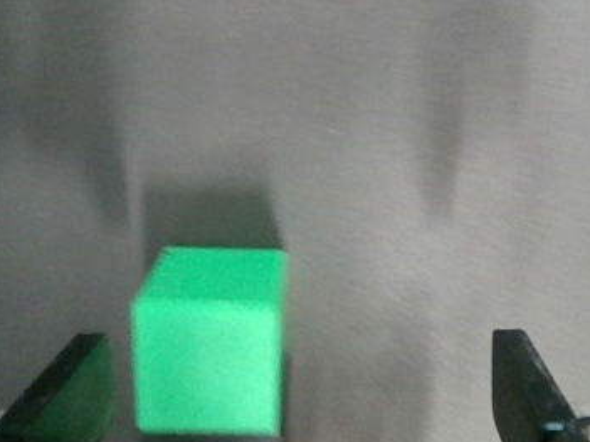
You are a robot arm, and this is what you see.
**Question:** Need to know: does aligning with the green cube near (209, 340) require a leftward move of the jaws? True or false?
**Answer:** True.

